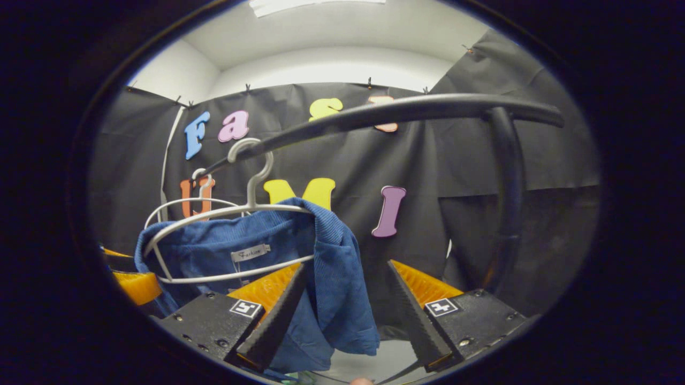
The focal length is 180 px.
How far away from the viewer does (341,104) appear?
870 millimetres

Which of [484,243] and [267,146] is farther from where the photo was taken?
[484,243]

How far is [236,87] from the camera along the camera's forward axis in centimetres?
79.9

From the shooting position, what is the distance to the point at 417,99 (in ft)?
0.268

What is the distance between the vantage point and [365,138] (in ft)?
2.724

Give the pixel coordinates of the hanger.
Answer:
(251, 187)

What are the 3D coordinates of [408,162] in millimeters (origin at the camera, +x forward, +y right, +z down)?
(834, 337, -200)

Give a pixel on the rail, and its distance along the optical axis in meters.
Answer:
[428,107], 0.079 meters

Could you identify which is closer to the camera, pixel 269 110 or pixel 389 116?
pixel 389 116

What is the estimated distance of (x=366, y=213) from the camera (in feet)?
2.705

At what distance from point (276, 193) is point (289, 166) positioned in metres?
0.162

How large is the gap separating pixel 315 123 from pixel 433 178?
2.910 feet

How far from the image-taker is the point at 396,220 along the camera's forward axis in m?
0.838

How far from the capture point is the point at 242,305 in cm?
6.2

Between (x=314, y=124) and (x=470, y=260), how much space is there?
2.691 feet

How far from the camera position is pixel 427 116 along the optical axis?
0.275 feet

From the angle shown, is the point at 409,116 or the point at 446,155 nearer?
the point at 409,116

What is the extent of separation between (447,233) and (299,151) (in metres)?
0.917

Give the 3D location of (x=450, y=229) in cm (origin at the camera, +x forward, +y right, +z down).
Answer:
(73.5, 54.2, 19.0)
